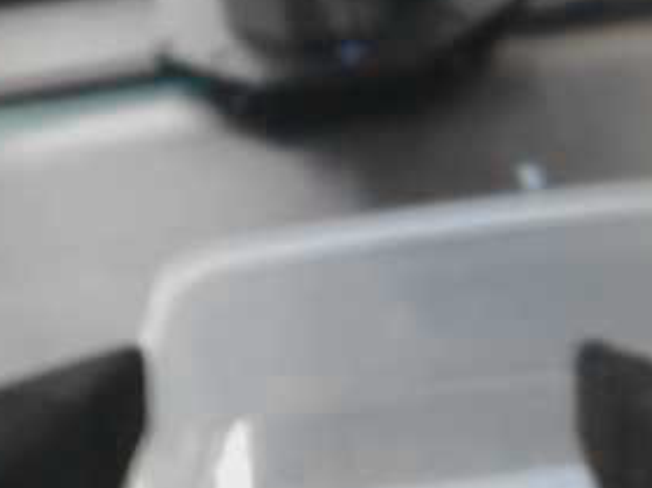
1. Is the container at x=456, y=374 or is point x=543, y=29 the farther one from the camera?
Point x=543, y=29 is the more distant one.
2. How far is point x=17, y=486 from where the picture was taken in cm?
11.6 centimetres from the camera.
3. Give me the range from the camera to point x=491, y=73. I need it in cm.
Depth: 66.5 centimetres.
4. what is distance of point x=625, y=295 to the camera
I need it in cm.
That's 48.8 centimetres.
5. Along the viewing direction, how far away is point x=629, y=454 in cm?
The camera is 13.5 centimetres from point x=629, y=454.
